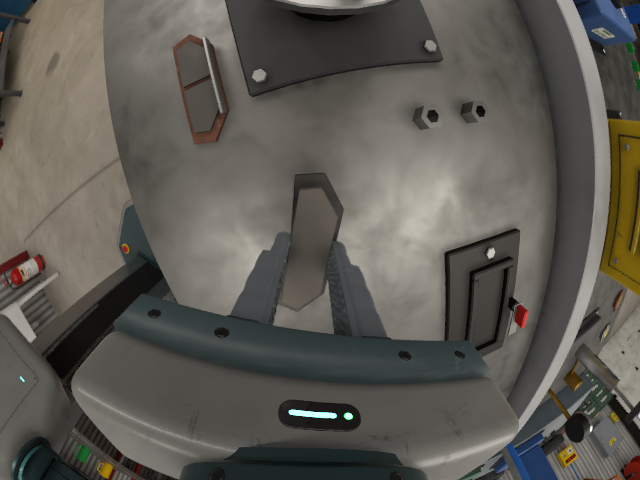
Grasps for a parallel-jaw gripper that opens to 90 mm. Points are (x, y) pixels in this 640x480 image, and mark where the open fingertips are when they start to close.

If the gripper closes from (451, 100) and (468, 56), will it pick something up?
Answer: No

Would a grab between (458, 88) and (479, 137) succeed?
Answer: Yes

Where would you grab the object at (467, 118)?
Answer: [[465, 93], [476, 132]]

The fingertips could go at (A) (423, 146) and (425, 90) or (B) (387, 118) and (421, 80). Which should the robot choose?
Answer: A

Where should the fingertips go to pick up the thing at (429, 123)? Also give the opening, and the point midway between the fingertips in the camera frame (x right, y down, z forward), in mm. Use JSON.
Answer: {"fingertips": [[417, 97], [432, 139]], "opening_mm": 46, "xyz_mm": [104, -120, 208]}

